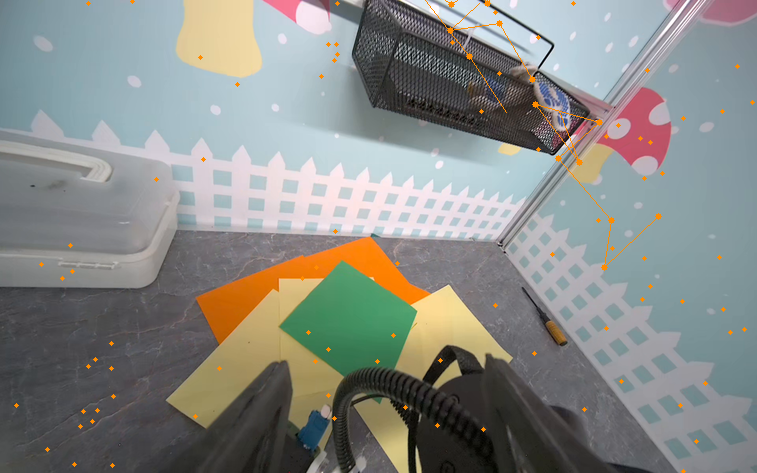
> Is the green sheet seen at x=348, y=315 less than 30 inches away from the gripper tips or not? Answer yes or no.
yes
